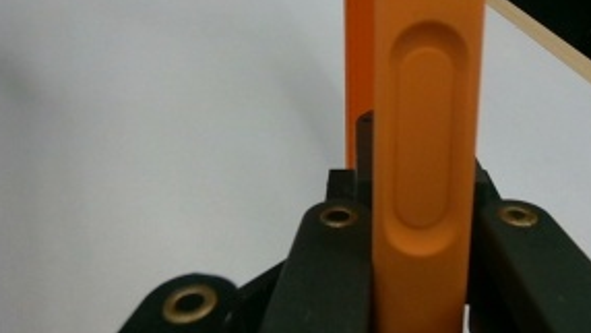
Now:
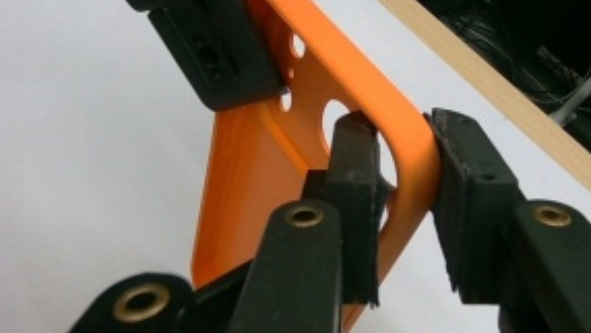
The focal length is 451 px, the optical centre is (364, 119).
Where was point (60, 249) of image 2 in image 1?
[242, 180]
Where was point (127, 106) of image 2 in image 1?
[300, 88]
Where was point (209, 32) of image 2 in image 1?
moved
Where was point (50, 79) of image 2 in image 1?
[245, 62]
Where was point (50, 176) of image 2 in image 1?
[239, 128]
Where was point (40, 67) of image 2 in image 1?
[238, 53]
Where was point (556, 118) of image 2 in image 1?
out of view
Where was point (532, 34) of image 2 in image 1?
out of view
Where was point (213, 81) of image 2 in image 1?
moved
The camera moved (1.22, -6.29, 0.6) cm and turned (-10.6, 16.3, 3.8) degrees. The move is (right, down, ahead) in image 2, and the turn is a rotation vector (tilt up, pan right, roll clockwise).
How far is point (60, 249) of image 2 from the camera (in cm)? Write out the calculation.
In image 1: (242, 180)
Lens distortion: small
Without the rotation = (242, 180) rotated by (10.6, -16.3, -3.8) degrees = (93, 112)
Shift in y = 112 - 249 = -137 px
Pixels from centre = 112 - 119 = -7 px
Depth = (focal length · move down - pixels from centre · move ahead) / shift = (451 · (-6.29) - (-7) · 0.6) / (-137) = (-2836.79 - (-4.2)) / (-137) = -2832.59 / (-137) = 20.7 cm
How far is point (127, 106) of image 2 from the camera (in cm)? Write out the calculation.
In image 1: (300, 88)
Lens distortion: small
Without the rotation = (300, 88) rotated by (10.6, -16.3, -3.8) degrees = (150, 4)
Shift in y = 4 - 106 = -102 px
Pixels from centre = 4 - 119 = -115 px
Depth = (focal length · move down - pixels from centre · move ahead) / shift = (451 · (-6.29) - (-115) · 0.6) / (-102) = (-2836.79 - (-69)) / (-102) = -2767.79 / (-102) = 27.1 cm
